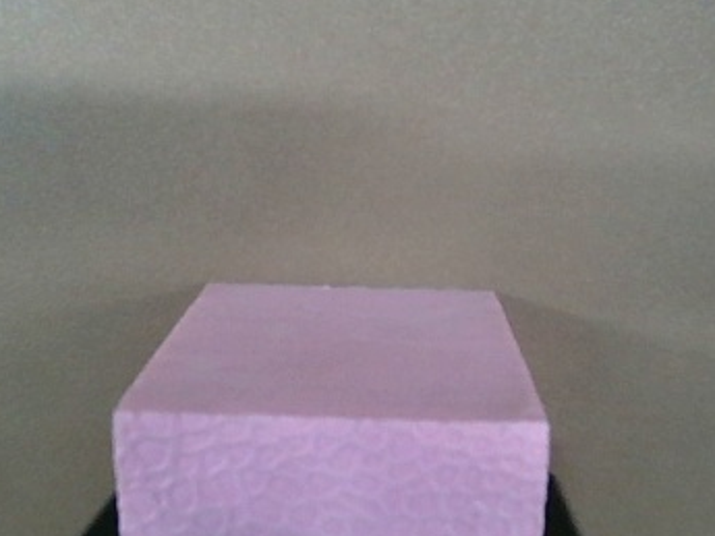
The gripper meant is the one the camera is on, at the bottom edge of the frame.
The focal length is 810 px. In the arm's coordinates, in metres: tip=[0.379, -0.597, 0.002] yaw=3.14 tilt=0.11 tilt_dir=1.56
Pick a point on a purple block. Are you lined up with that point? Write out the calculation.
Purple block: at (330, 454)
Spot straight below the gripper: (343, 529)
Gap right in the picture ~ 0.002 m
Gap up in the picture ~ 0.040 m
Picture right, in the arm's axes = (cos(yaw), sin(yaw)) = (cos(3.14), sin(3.14)) = (-1.000, 0.002)
Picture up, in the arm's axes = (-sin(yaw), cos(yaw)) = (-0.002, -1.000)
Move = gap right * picture right + gap up * picture up = 0.002 * (-1.000, 0.002) + 0.040 * (-0.002, -1.000) = (-0.002, -0.040) m
New position = tip + move = (0.379, -0.597) + (-0.002, -0.040) = (0.377, -0.637) m
Length of the move = sqrt((-0.002)**2 + (-0.040)**2) = 0.040 m
Lined up (within 0.02 m)? 0.040 >= 0.02, so no
